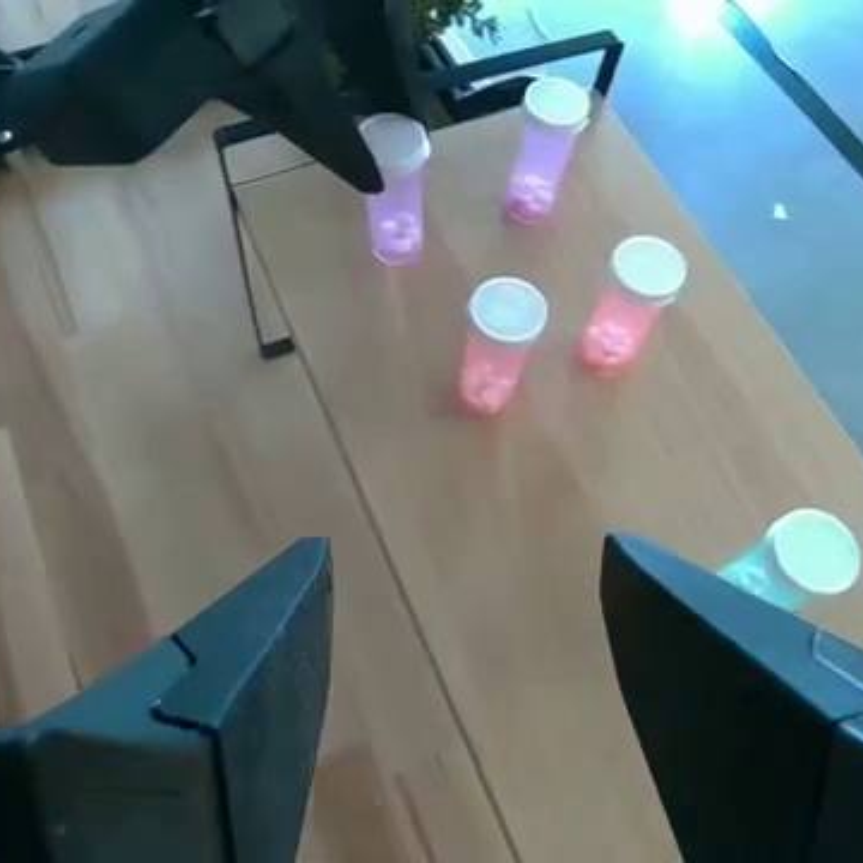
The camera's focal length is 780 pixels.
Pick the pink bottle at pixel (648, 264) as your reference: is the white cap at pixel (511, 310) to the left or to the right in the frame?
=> left
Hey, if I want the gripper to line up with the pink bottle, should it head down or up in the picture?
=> up
